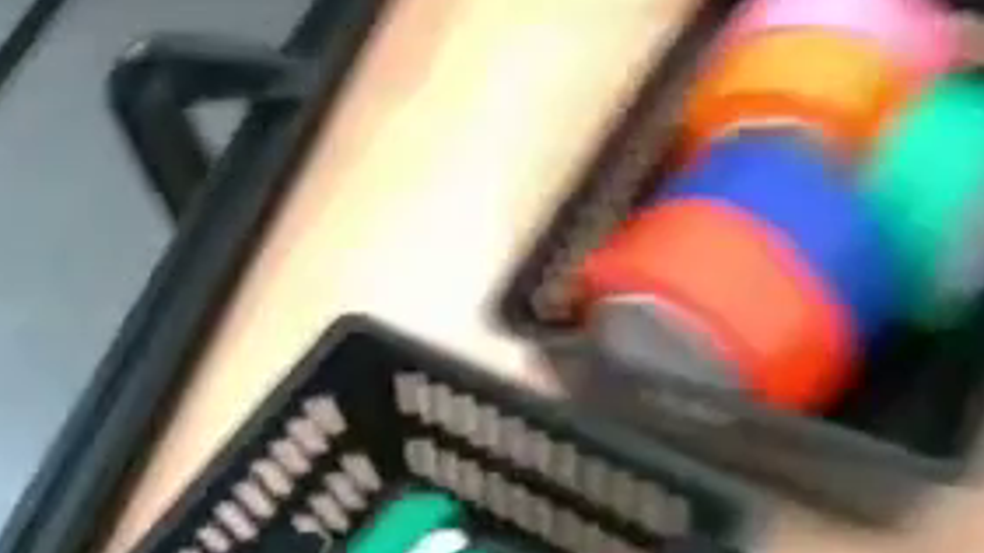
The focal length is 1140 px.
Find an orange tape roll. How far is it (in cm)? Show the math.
Pixel: (814, 78)
Opposite edges: (691, 94), (908, 94)
Size in pixels = 908 - 691 = 217 px
Physical size ≈ 5.2 cm
Depth = focal length * physical size / size in pixels = 1140 * 5.2 / 217 = 27.3 cm
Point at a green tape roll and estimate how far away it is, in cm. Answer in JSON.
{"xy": [961, 152], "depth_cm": 26.1}
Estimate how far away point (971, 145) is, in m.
0.261
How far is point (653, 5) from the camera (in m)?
0.408
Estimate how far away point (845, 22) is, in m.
0.286
